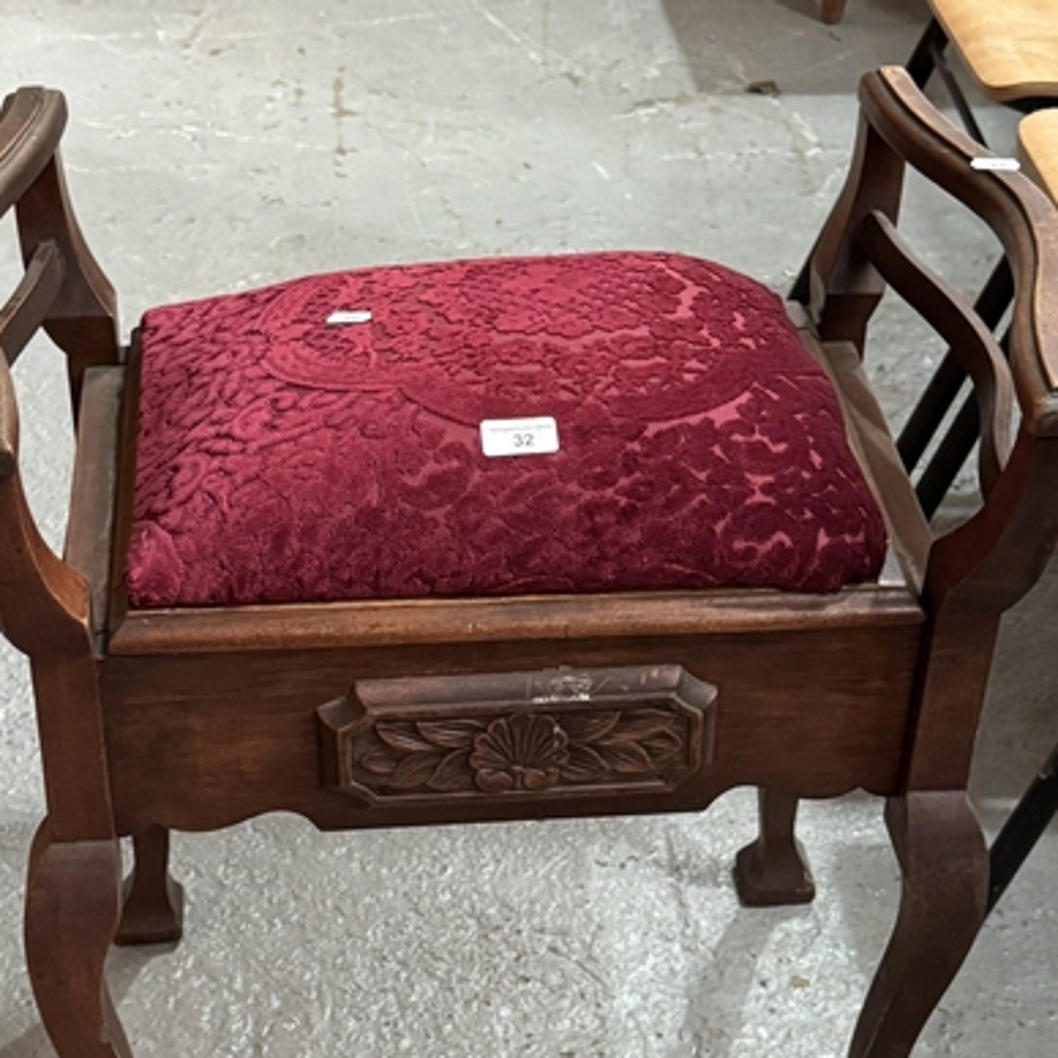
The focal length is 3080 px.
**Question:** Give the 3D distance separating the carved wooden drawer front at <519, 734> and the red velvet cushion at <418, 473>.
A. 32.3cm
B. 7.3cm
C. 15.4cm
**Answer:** C

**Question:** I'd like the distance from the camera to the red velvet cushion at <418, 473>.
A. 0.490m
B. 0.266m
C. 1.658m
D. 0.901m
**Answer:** C

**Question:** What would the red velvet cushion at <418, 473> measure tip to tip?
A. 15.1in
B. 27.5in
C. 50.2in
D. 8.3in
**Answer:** A

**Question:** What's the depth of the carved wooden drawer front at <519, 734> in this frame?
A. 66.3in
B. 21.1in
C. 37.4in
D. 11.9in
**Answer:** A

